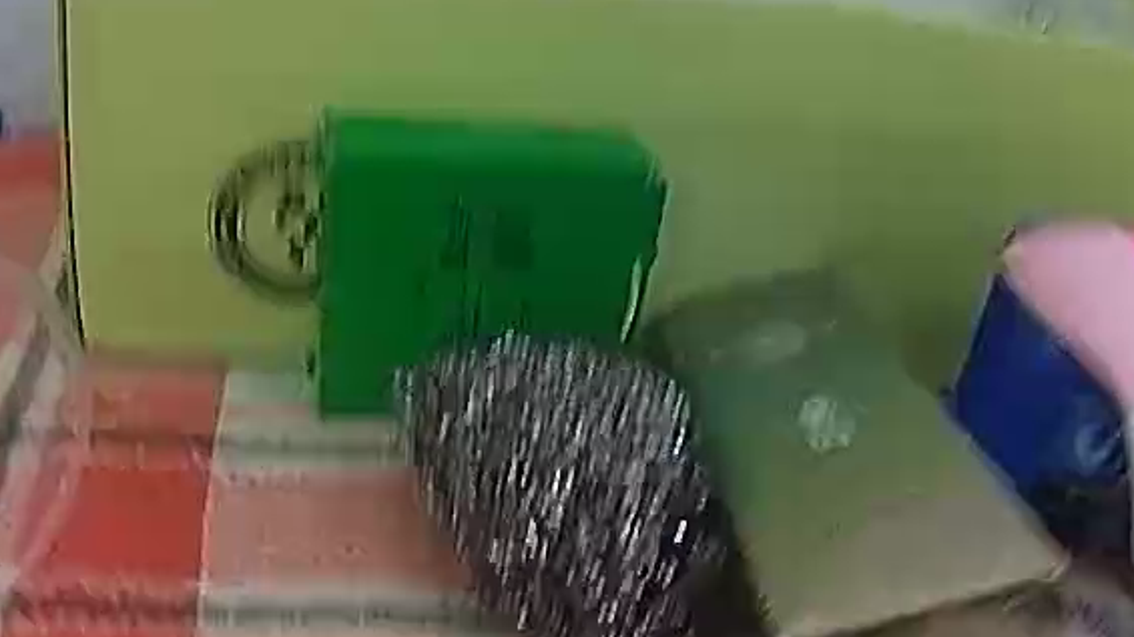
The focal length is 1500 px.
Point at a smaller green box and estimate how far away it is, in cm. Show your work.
Location: (462, 232)
Endpoints: (324, 262), (645, 271)
Size in the image = sqrt((645 - 324)^2 + (271 - 262)^2) = 321 px
True size ≈ 6.1 cm
Depth = focal length * true size / size in the image = 1500 * 6.1 / 321 = 28.5 cm
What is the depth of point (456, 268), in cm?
28.1
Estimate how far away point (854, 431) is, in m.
0.232
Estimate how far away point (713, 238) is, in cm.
30.4
